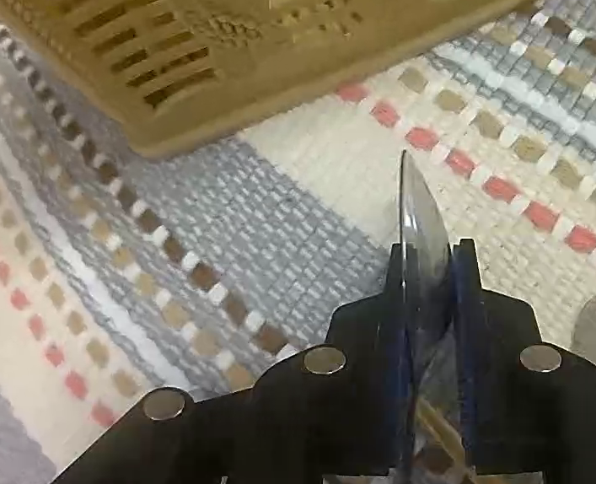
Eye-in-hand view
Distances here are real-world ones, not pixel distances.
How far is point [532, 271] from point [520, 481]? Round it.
Straight line: 5 centimetres.
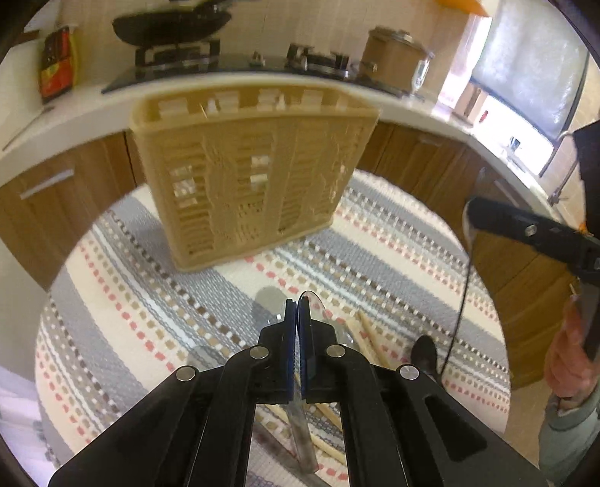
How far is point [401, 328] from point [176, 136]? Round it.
Straight line: 24 centimetres.
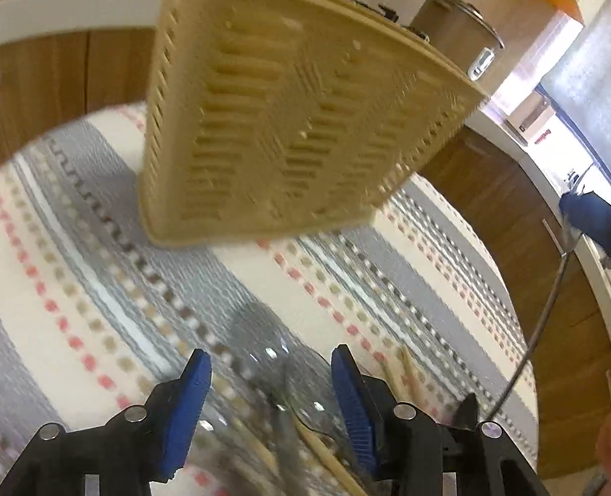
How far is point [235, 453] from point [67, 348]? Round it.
Straight line: 10 centimetres.
